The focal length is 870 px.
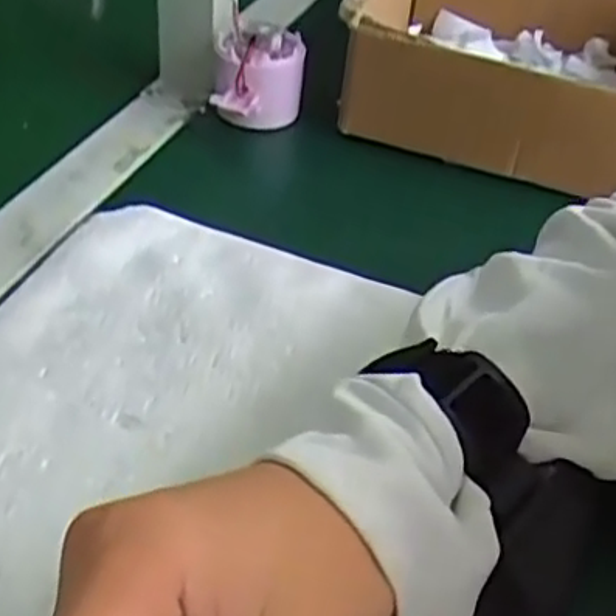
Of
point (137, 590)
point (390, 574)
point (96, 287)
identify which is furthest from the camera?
point (96, 287)

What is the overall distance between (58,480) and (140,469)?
29mm

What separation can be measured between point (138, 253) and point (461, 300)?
17.3 centimetres

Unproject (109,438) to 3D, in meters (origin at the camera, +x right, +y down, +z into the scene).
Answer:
(-0.076, 0.050, 0.338)

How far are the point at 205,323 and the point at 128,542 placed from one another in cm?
19.8

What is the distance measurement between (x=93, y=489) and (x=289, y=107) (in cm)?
30.1

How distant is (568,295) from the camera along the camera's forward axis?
312 millimetres

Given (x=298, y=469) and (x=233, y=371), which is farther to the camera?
(x=233, y=371)

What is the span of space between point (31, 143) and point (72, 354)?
2.180 feet

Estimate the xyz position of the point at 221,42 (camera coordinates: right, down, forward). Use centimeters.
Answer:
(-5.2, -16.0, 52.7)

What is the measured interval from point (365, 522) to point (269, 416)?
12.8cm

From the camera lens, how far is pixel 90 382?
1.181 feet

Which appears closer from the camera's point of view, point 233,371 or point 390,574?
point 390,574

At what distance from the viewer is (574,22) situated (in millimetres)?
706

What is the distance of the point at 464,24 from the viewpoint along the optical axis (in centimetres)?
63.8

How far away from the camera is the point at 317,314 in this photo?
401 millimetres

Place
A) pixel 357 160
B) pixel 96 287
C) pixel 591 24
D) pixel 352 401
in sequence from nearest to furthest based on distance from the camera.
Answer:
1. pixel 352 401
2. pixel 96 287
3. pixel 357 160
4. pixel 591 24

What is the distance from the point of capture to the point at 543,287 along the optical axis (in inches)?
12.31

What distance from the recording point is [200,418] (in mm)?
352

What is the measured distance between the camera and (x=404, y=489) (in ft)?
0.783

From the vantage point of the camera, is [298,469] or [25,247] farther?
[25,247]

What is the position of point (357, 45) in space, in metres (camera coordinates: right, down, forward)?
(0.029, -0.154, 0.508)

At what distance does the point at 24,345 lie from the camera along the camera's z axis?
37.7 cm
